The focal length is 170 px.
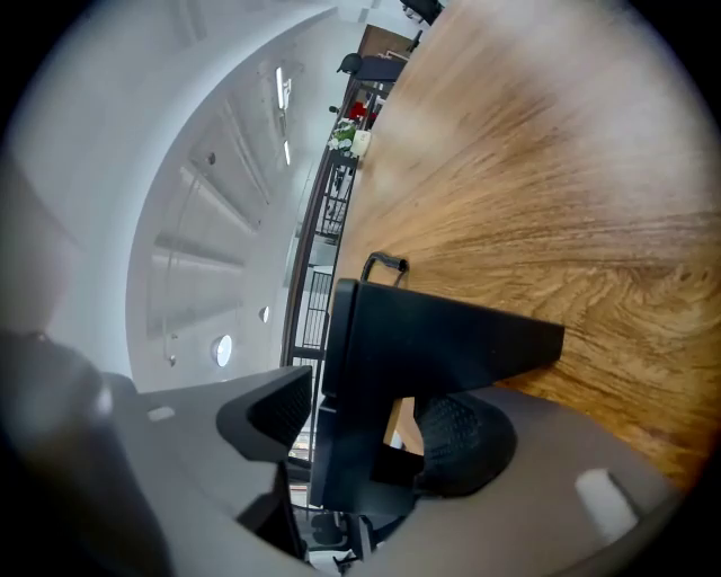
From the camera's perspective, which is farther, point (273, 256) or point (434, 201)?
point (273, 256)

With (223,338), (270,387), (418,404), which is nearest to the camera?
(270,387)

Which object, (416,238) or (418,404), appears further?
(416,238)

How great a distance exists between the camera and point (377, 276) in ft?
1.013

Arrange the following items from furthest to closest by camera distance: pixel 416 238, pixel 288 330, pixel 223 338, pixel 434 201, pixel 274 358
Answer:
pixel 274 358
pixel 223 338
pixel 288 330
pixel 416 238
pixel 434 201

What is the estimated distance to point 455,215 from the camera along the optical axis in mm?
147

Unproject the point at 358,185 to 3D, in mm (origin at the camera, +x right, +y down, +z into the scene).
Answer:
(-18, -463, 702)

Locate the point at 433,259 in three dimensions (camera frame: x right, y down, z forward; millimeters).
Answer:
(75, -30, 172)

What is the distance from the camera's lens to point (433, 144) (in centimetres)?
19.0

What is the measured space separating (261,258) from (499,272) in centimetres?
655.9

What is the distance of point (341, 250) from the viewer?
0.813 meters

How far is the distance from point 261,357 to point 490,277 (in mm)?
7056

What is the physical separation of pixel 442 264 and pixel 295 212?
6449mm

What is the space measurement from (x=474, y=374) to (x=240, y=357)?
6658 mm

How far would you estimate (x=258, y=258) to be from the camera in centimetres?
540.0

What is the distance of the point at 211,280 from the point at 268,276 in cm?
223.1

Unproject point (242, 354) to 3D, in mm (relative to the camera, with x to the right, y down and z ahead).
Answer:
(-4063, 2262, 4862)

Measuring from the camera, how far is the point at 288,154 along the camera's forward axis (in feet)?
14.739

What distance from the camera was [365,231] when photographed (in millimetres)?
451

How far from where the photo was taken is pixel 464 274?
12.9 centimetres

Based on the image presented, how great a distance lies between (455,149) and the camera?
0.482 feet

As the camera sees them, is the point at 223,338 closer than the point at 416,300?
No

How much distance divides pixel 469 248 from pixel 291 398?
165mm
